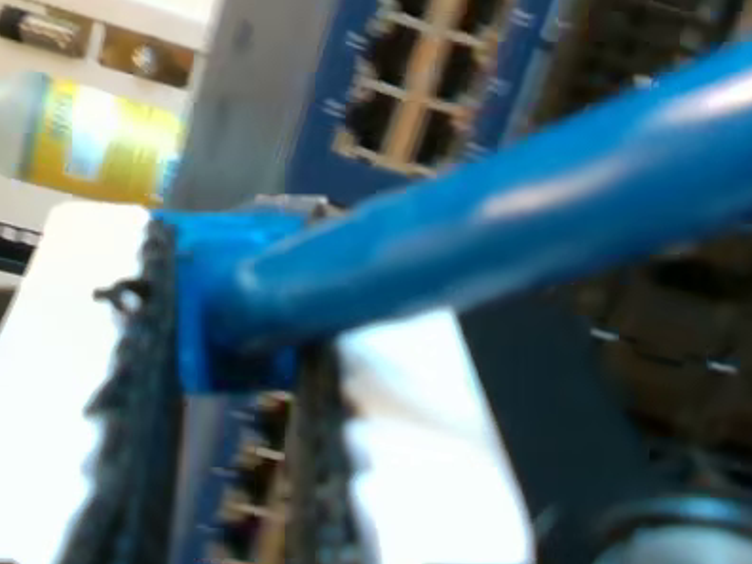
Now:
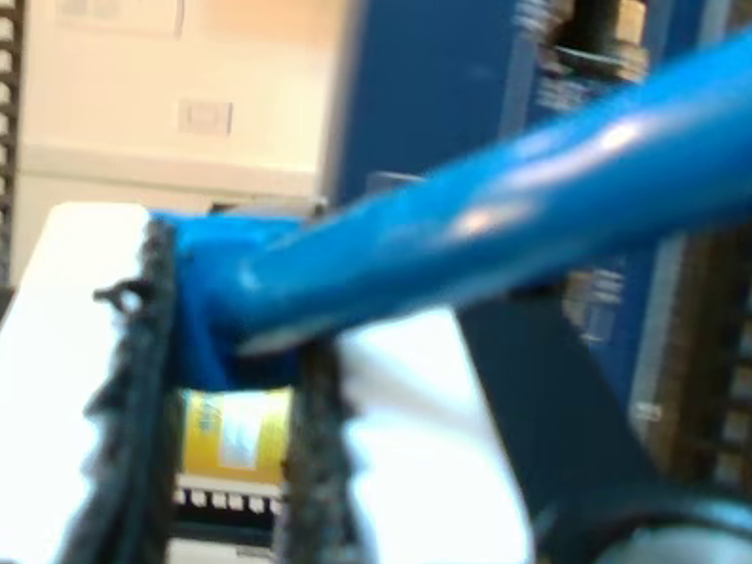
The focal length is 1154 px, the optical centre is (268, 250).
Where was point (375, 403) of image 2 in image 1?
moved
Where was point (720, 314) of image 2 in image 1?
out of view
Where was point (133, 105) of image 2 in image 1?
out of view
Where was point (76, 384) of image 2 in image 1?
on the gripper
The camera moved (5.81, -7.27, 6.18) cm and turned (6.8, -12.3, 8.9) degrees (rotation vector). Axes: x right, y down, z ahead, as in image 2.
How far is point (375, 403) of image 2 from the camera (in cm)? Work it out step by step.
Match in image 1: it moved, so can't triangulate
Estimated depth: about 7.9 cm
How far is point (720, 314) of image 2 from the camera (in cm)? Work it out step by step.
Match in image 1: out of view, so can't triangulate
Estimated depth: about 15.0 cm
